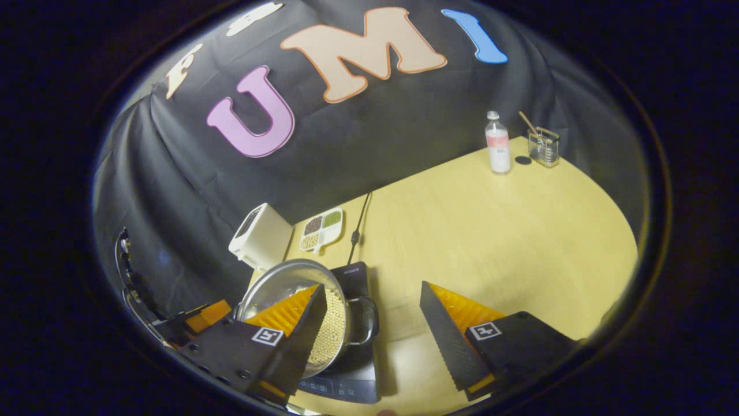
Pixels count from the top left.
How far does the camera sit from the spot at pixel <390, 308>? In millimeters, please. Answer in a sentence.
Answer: In camera coordinates, the spot at pixel <390, 308> has a depth of 300 mm.
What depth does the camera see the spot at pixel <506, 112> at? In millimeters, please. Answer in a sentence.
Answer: The range from the camera to the spot at pixel <506, 112> is 420 mm.
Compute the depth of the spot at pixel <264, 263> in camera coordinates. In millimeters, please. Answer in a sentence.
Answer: From the lens, the spot at pixel <264, 263> is about 484 mm away.
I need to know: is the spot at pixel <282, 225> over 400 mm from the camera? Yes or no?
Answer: yes
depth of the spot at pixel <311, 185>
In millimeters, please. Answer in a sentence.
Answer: The spot at pixel <311, 185> has a depth from the camera of 571 mm.
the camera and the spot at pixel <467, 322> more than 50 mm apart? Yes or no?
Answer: yes
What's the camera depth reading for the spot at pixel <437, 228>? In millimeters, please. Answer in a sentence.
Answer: The spot at pixel <437, 228> sits 395 mm from the camera.
